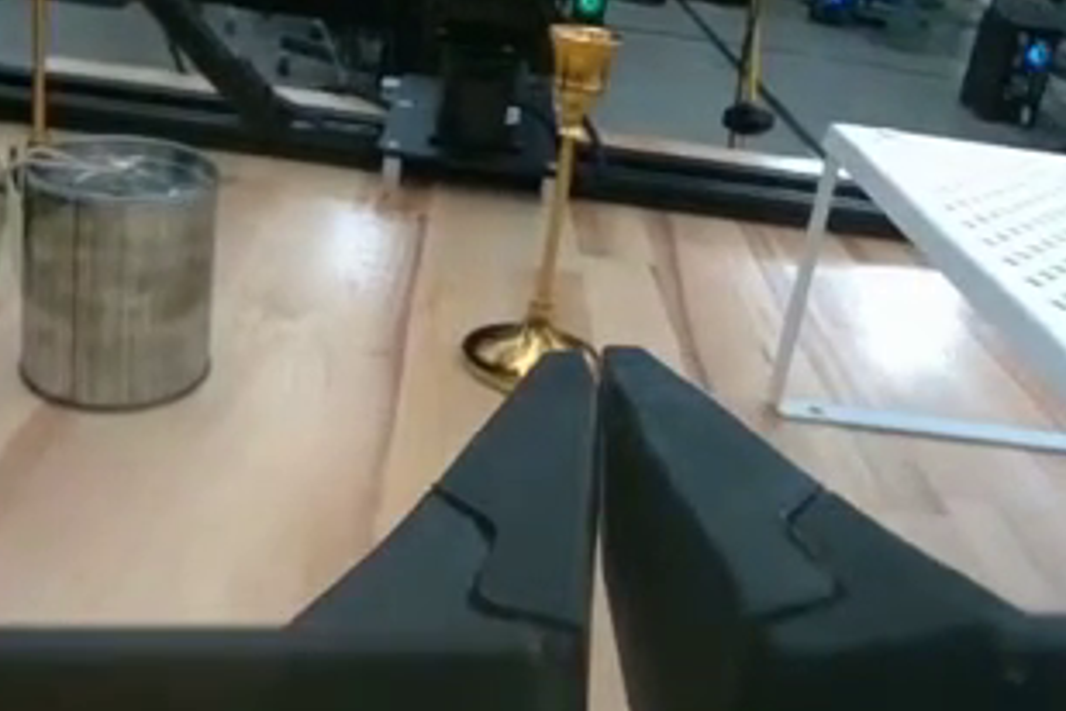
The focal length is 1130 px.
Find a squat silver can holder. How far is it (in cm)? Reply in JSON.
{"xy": [122, 191], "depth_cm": 42.3}
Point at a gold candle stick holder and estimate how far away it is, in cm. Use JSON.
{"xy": [495, 350], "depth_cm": 52.4}
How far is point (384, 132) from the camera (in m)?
0.774
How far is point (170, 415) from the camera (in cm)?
44.8
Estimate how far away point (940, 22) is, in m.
4.948
